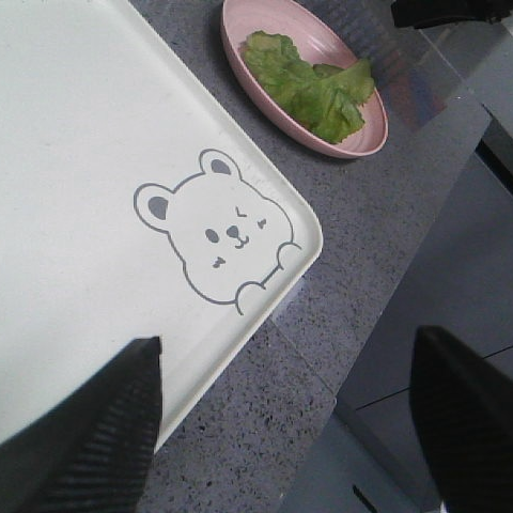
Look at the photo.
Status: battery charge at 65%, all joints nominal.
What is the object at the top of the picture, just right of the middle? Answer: A pink plate with lettuce
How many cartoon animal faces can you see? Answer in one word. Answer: One
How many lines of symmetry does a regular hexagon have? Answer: A regular hexagon has six lines of symmetry.
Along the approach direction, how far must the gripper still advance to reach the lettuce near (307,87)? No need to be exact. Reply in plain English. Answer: In the gripper's forward direction, the gap from the tips to the lettuce near (307,87) measures 15 inches.
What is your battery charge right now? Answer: 65%
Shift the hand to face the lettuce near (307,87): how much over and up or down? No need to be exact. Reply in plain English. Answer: Lining up the fingers on the lettuce near (307,87) means moving them 1 inch right and 1 inch up.
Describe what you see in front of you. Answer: A white tray or board with a cartoon bear drawn near its corner lies on a speckled grey countertop. Beyond it is a pink plate holding some green lettuce leaves. Blurry dark shapes show at the lower left and right edges, and the counter's edge drops away to a grey area on the right.
